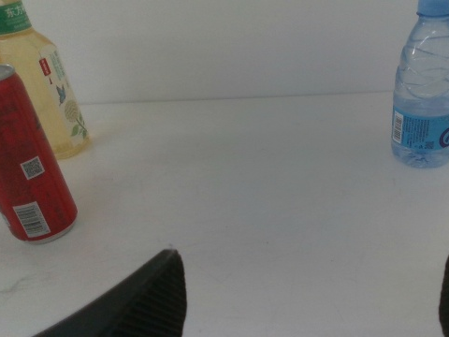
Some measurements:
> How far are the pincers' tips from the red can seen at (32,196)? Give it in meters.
0.324 meters
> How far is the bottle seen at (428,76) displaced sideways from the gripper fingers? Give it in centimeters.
right by 12.1 centimeters
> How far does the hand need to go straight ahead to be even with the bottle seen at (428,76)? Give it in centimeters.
30.0 centimeters
